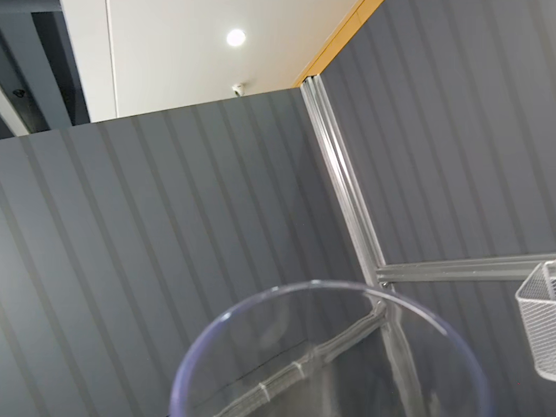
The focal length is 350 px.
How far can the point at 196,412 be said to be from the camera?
66 mm

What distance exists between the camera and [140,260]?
69.2 centimetres

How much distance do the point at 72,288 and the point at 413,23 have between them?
2.343 ft

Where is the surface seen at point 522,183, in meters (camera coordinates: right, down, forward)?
(0.371, -0.036, 0.492)

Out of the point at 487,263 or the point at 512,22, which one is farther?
the point at 487,263

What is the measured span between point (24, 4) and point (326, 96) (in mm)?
2094

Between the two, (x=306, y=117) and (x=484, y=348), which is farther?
(x=306, y=117)

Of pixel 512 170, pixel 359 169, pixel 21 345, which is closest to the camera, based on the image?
pixel 512 170

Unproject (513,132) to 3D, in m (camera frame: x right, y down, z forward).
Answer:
(0.348, -0.106, 0.487)

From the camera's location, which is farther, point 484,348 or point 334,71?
point 334,71

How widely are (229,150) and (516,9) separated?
555 millimetres

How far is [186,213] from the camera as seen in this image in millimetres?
738

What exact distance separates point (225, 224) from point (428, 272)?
43.8 cm

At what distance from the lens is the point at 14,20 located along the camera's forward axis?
2.880m

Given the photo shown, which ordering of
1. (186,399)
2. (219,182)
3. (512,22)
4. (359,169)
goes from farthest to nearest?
(359,169) → (219,182) → (512,22) → (186,399)

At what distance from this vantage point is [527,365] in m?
0.560

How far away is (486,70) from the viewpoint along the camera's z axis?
1.651 ft

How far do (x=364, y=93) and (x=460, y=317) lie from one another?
485 millimetres

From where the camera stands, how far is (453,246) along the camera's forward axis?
0.642m

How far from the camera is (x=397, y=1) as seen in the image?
0.618 metres

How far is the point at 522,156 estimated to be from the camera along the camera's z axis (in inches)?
19.03

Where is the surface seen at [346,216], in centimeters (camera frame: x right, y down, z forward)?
(17.3, 2.1, 86.8)

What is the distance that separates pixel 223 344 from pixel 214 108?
0.768m
